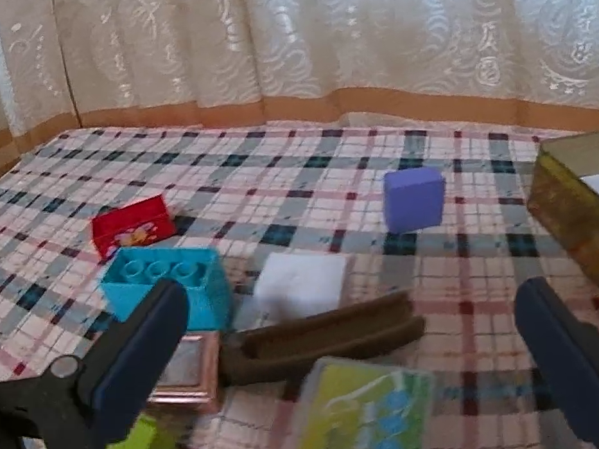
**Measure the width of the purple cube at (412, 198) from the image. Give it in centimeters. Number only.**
4.2

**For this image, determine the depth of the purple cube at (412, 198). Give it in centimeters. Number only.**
25.7

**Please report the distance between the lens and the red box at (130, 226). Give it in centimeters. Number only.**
24.7

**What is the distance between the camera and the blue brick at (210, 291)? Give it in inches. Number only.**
7.0

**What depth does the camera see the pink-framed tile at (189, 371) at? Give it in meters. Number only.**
0.155

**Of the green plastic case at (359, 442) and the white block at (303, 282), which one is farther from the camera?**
white block

